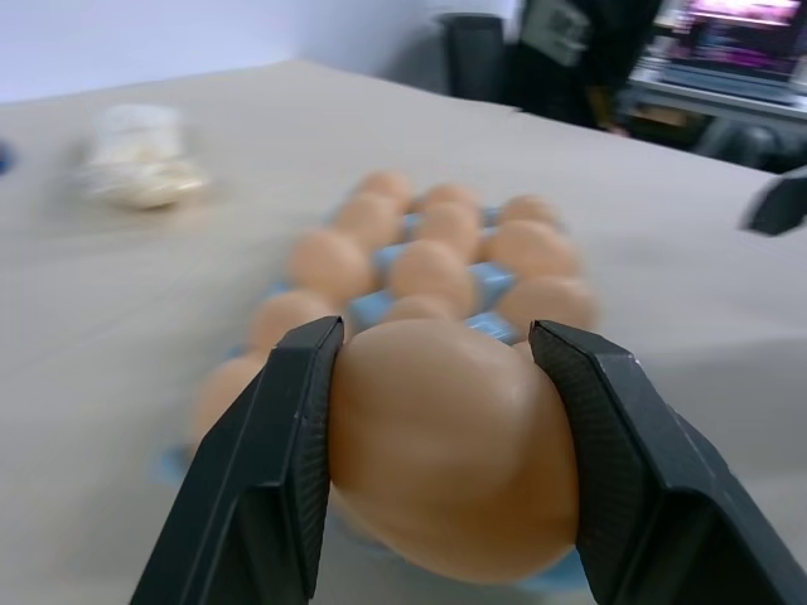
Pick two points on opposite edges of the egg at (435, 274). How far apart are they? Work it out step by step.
Physical span ≈ 3.9 cm
Opposite edges: (394, 262), (475, 287)
Span in pixels = sqrt((475 - 394)^2 + (287 - 262)^2) = 85 px
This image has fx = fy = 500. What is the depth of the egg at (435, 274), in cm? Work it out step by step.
Depth = focal length * physical span / span in pixels = 500 * 3.9 / 85 = 22.9 cm
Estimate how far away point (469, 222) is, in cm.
27.1
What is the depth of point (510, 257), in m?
0.26
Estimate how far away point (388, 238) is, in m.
0.27
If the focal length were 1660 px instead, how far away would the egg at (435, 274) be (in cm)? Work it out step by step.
Depth = focal length * physical span / span in pixels = 1660 * 3.9 / 85 = 76.2 cm
